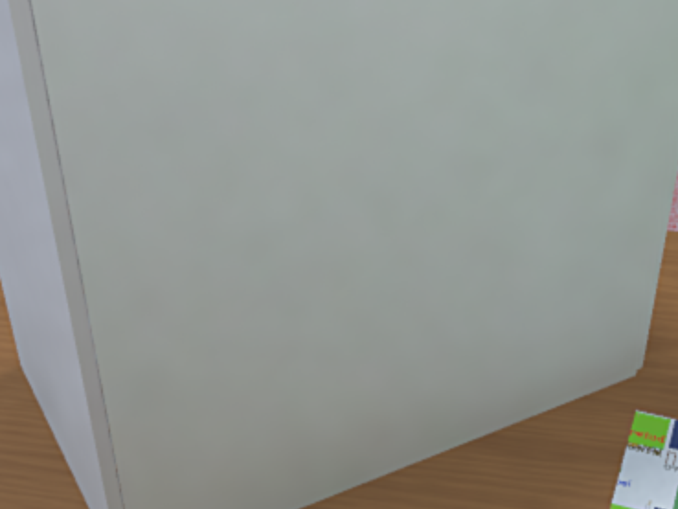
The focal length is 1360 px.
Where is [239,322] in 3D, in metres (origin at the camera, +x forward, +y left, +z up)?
(0.615, 0.045, -0.031)

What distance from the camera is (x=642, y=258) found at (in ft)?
2.38

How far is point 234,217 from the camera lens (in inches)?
22.77

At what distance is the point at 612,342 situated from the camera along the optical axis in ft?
2.48

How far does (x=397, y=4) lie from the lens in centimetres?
55.4

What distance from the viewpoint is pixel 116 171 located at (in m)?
0.54

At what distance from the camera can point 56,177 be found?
20.89 inches

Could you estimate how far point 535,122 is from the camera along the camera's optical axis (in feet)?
2.06

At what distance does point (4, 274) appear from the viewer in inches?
28.97

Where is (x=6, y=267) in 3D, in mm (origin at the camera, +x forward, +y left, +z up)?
(719, 174, -7)

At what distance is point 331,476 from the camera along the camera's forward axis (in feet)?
2.33

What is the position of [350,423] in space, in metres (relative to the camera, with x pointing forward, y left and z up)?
(0.691, -0.006, -0.086)
